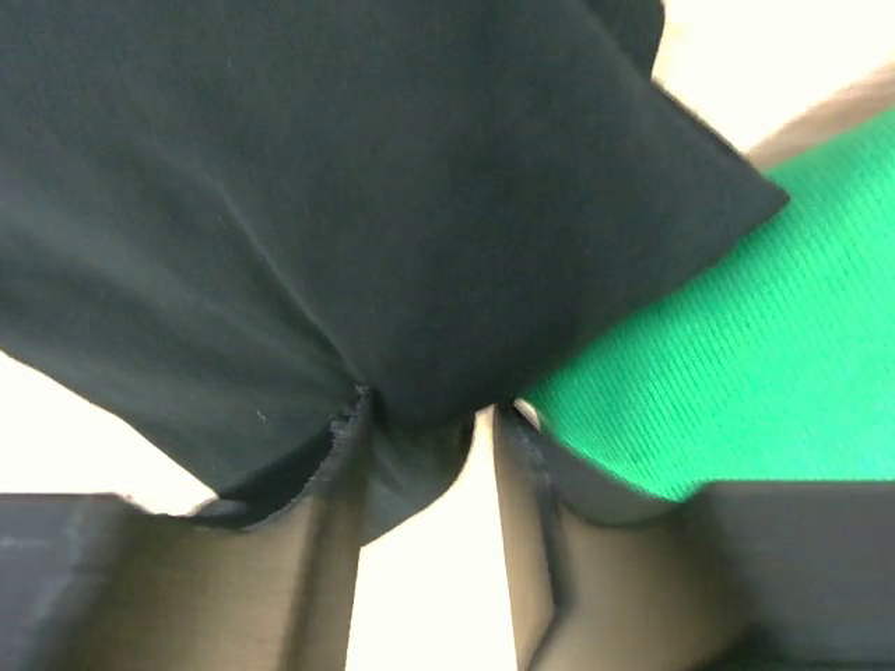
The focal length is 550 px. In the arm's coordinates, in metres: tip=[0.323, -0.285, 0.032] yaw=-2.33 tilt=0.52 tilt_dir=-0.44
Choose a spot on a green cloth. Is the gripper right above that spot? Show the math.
Green cloth: at (757, 373)
Spot straight below the gripper: (436, 405)
Offset right in the picture ≈ 0.070 m
Offset up in the picture ≈ 0.025 m
Picture right, in the arm's axes = (cos(yaw), sin(yaw)) = (cos(-2.33), sin(-2.33)) = (-0.688, -0.725)
Picture up, in the arm's axes = (-sin(yaw), cos(yaw)) = (0.725, -0.688)
Move = offset right × picture right + offset up × picture up = 0.070 × (-0.688, -0.725) + 0.025 × (0.725, -0.688) = (-0.030, -0.068) m
New position = tip + move = (0.323, -0.285) + (-0.030, -0.068) = (0.293, -0.353) m
Distance to move = √((-0.030)² + (-0.068)²) = 0.074 m
Lined up (within 0.02 m)? 0.074 ≥ 0.02, so no
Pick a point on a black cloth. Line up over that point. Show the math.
Black cloth: at (274, 206)
Spot straight below the gripper: (436, 405)
Offset right in the picture ≈ -0.038 m
Offset up in the picture ≈ 0.053 m
Picture right, in the arm's axes = (cos(yaw), sin(yaw)) = (cos(-2.33), sin(-2.33)) = (-0.688, -0.725)
Picture up, in the arm's axes = (-sin(yaw), cos(yaw)) = (0.725, -0.688)
Move = offset right × picture right + offset up × picture up = -0.038 × (-0.688, -0.725) + 0.053 × (0.725, -0.688) = (0.065, -0.009) m
New position = tip + move = (0.323, -0.285) + (0.065, -0.009) = (0.388, -0.294) m
Distance to move = √(0.065² + (-0.009)²) = 0.066 m
Lined up to begin with (within 0.02 m)? 0.066 ≥ 0.02, so no
